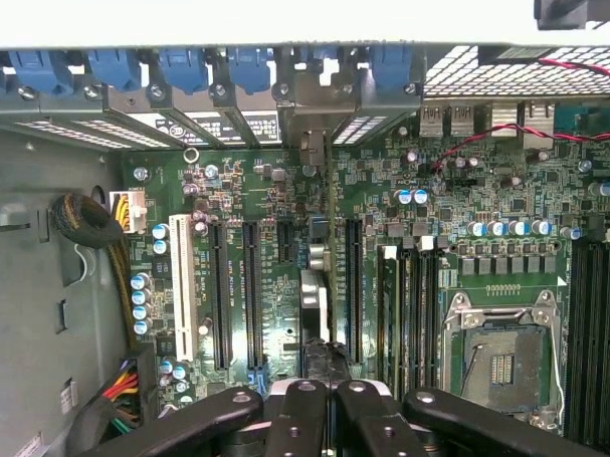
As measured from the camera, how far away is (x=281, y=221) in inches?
9.35

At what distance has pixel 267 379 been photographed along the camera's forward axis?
245mm

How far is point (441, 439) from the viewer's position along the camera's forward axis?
94 millimetres

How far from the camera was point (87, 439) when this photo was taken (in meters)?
0.18

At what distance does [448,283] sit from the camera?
0.24 metres

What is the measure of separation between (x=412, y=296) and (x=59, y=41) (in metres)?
0.21

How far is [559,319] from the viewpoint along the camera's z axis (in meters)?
0.25

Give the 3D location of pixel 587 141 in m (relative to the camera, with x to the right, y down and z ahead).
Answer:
(0.174, -0.054, 0.241)

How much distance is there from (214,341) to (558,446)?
0.19 metres

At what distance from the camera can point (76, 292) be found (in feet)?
0.64

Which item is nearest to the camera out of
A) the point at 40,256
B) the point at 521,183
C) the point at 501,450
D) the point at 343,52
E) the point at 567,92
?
the point at 501,450

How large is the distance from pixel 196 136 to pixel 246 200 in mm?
57

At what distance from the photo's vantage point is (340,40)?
0.09m

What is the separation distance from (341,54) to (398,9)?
0.123ft

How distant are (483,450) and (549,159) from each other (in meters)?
0.21

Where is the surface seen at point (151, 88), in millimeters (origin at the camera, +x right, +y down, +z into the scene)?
(-48, -44, 124)

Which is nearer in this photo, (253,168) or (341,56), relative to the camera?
(341,56)

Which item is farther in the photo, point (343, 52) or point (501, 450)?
point (343, 52)

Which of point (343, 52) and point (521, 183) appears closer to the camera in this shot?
point (343, 52)

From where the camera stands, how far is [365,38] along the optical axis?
3.41 inches

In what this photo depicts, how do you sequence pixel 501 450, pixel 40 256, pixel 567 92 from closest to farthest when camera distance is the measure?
pixel 501 450 → pixel 40 256 → pixel 567 92

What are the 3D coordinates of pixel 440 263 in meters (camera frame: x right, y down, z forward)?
(0.084, 0.022, 0.244)
